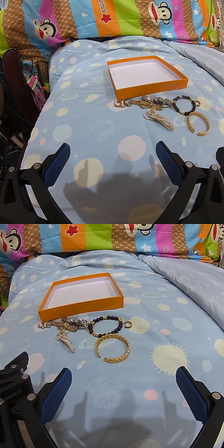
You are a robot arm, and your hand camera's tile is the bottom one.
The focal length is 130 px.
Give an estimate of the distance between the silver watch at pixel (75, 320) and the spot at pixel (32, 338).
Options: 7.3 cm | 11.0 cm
11.0 cm

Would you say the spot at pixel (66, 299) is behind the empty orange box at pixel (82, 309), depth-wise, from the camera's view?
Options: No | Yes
Yes

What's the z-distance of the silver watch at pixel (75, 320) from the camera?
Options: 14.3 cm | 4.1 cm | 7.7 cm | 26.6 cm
26.6 cm

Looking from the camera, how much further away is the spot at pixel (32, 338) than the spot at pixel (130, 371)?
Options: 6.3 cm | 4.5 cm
6.3 cm

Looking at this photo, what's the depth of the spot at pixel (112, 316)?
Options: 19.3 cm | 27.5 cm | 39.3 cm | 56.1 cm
27.5 cm

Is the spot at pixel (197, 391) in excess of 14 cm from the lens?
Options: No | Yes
No

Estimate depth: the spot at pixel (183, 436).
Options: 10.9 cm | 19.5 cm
10.9 cm

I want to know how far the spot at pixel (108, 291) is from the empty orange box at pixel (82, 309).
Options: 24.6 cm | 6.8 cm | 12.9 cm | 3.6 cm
12.9 cm

